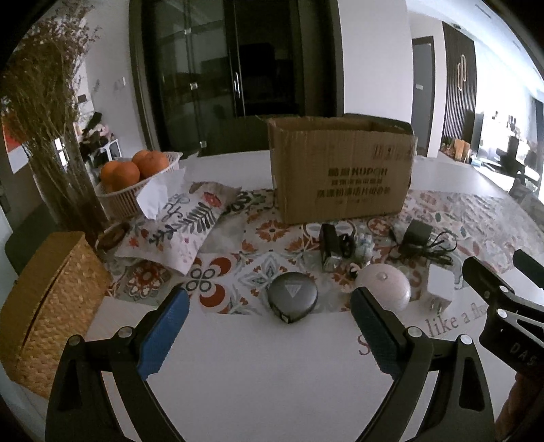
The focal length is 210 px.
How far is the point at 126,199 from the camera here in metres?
0.372

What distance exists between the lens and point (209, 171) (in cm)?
56.7

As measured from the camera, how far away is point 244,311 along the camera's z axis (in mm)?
223

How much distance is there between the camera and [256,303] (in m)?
0.231

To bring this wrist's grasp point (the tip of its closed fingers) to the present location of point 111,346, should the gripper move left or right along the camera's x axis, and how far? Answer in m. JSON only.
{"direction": "left", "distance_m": 0.060}

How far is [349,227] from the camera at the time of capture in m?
0.324

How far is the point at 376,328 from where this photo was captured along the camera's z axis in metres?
0.077

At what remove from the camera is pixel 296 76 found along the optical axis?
128.4 cm

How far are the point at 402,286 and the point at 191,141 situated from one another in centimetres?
175.5

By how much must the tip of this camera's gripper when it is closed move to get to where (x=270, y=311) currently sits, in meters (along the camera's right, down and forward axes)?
(0.001, 0.055, 0.091)

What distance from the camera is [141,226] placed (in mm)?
265

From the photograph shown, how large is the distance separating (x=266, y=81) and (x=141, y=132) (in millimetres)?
1077

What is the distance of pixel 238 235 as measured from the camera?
0.330 meters

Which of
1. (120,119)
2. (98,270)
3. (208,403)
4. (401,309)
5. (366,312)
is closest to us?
(366,312)

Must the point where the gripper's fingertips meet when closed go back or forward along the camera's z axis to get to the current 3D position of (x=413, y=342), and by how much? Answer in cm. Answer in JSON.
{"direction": "back", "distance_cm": 7.3}

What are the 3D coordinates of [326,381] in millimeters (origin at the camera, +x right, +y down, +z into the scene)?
(53, 141, 153)

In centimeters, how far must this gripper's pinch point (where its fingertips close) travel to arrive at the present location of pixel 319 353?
10.9

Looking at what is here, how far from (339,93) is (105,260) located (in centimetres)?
153.4

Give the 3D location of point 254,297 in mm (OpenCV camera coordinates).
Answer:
(-18, 78, 238)

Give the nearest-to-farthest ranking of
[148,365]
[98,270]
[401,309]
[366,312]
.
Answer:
[148,365]
[366,312]
[401,309]
[98,270]

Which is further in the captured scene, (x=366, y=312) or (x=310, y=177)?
(x=310, y=177)

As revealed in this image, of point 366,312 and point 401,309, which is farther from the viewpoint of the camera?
point 401,309

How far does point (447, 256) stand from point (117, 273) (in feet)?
1.760

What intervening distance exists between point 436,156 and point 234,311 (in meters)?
3.188

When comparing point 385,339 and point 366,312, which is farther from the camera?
point 366,312

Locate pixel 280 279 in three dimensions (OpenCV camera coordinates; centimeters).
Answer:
(1.2, 5.3, 22.3)

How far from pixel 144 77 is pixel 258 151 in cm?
140.2
